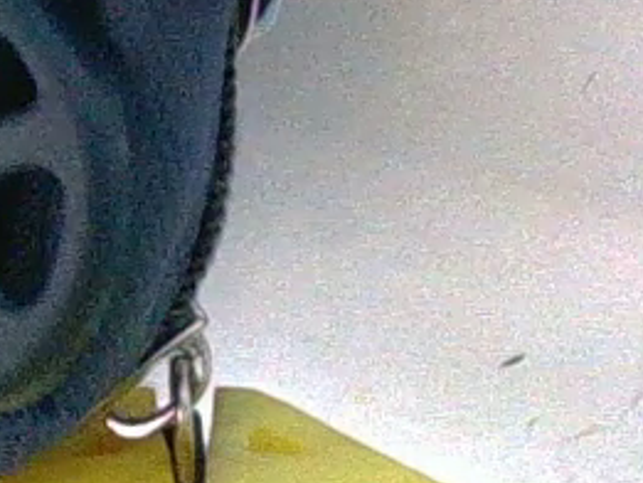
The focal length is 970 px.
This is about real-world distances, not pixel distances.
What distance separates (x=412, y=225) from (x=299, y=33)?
0.094ft

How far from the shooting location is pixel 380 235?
130 millimetres

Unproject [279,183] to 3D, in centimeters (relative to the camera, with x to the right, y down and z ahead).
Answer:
(-0.6, -0.8, 13.1)

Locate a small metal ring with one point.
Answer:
[183,385]

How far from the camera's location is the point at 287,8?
0.123 meters

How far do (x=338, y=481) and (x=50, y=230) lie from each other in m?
0.033

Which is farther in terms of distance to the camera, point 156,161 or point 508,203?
point 508,203

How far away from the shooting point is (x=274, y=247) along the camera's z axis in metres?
0.134

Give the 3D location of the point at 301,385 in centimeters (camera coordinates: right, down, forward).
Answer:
(-0.3, 2.0, 13.9)

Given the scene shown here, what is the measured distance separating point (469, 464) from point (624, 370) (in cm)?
2.4

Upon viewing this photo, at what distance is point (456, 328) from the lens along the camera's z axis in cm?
13.2

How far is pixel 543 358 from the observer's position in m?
0.131

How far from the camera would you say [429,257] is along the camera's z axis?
0.130 metres

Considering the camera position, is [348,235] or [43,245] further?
[348,235]

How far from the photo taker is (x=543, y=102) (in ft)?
0.396

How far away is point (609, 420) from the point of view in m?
0.131

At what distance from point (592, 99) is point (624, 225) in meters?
0.016
